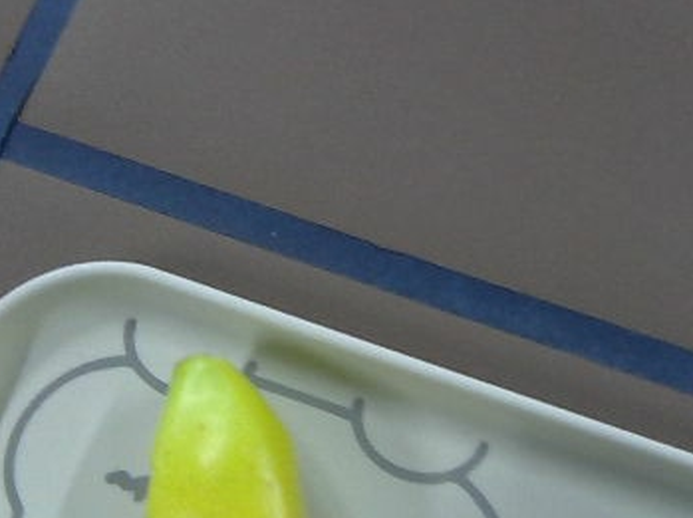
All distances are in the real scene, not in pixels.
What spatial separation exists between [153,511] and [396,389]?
0.057 meters

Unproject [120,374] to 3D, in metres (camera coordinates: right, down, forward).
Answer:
(-0.051, 0.026, 0.210)

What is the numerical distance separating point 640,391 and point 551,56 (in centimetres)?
8.2

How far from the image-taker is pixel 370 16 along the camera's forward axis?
0.226 m

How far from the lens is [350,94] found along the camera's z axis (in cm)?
22.2

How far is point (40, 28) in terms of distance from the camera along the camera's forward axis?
0.229 metres

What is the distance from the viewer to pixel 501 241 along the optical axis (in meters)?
0.214

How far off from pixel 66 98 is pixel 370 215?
0.080 m

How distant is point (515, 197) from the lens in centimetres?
21.5

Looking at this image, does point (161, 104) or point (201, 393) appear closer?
point (201, 393)

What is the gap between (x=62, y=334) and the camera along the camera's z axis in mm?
211

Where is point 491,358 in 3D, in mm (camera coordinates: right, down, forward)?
(33, 22, 209)

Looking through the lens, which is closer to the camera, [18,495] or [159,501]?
[159,501]

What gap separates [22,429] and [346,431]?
0.071 metres

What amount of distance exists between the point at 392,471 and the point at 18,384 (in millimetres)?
85

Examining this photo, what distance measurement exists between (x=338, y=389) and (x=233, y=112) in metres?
0.071

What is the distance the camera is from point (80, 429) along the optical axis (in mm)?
209

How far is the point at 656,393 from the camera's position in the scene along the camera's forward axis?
0.206m

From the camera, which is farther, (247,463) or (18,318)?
(18,318)

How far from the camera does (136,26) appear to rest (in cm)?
22.8

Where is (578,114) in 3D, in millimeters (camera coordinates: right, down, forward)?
(56, -35, 219)
